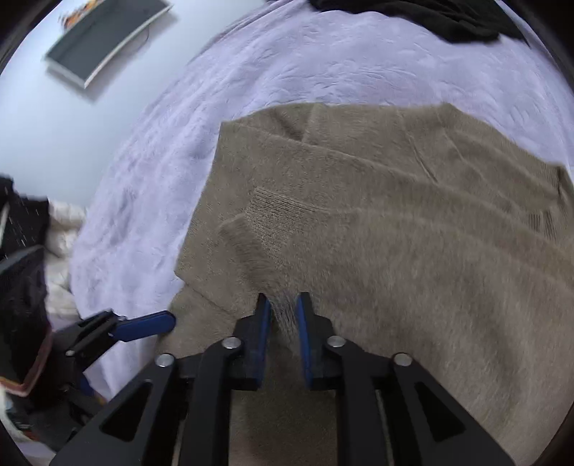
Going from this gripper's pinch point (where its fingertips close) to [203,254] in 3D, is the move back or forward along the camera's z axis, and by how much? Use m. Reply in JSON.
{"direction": "forward", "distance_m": 0.027}

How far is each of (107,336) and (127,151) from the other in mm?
433

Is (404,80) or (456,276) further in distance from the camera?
(404,80)

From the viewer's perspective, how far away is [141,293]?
0.701 feet

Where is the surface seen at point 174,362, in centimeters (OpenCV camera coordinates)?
(-3.9, 4.4, 6.5)

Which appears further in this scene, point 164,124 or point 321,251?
point 164,124

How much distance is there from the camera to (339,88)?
0.16 metres

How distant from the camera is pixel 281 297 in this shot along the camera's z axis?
12.3cm

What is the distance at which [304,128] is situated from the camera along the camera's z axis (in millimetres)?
152

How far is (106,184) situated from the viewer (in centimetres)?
39.7

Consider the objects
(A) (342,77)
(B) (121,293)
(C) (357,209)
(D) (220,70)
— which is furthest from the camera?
(D) (220,70)

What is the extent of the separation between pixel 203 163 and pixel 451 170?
218 mm

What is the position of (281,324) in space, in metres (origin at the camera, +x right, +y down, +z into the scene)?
(0.000, 0.047, 0.121)

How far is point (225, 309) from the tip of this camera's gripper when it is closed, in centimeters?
4.0

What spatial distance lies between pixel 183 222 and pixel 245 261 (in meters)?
0.10

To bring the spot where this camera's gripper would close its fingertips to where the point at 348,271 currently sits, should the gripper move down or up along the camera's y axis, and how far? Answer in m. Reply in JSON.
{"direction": "up", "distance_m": 0.022}

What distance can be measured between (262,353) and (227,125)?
7.41 inches

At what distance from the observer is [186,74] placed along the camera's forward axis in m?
0.40

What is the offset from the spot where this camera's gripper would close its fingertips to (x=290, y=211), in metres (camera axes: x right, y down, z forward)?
(0.004, -0.057, 0.009)

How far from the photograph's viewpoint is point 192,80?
0.35m

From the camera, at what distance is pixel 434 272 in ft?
0.31

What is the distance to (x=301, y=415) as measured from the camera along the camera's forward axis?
103 mm

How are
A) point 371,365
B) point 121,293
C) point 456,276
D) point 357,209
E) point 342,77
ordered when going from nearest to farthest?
point 371,365 → point 456,276 → point 357,209 → point 342,77 → point 121,293

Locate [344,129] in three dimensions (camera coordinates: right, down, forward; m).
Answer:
(0.045, -0.082, 0.138)

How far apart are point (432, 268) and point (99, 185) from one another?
2.268 ft

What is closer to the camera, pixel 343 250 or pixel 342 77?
pixel 343 250

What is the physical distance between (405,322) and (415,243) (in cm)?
4.1
